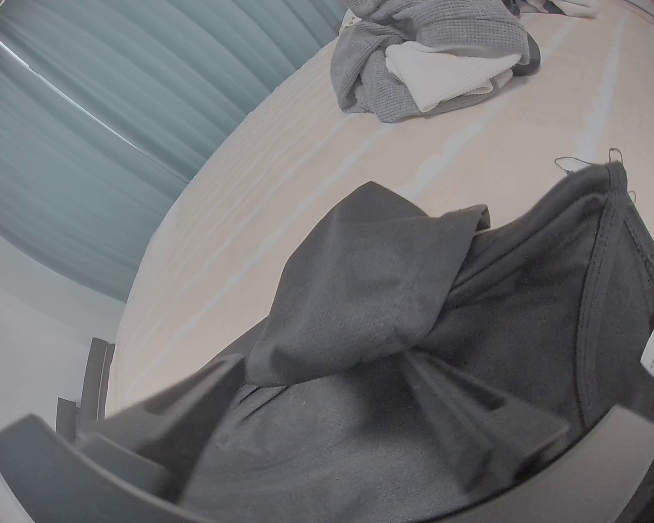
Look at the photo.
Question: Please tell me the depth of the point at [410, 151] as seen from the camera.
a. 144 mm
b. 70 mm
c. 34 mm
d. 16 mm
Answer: a. 144 mm

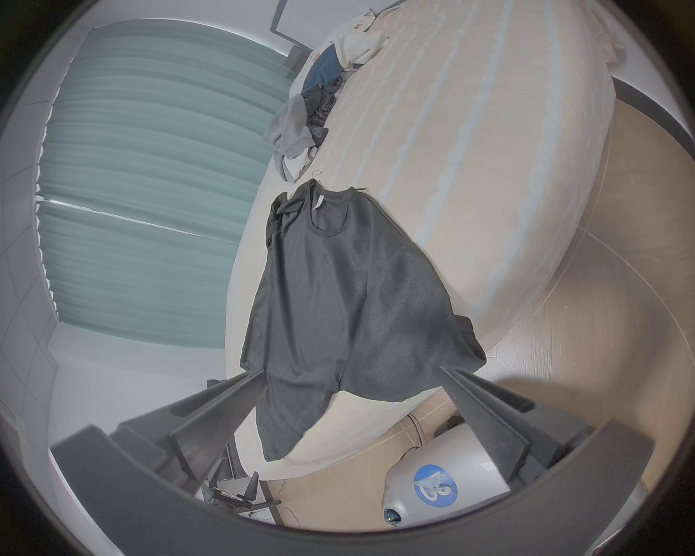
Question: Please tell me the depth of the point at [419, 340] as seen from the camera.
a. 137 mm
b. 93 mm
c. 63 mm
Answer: a. 137 mm

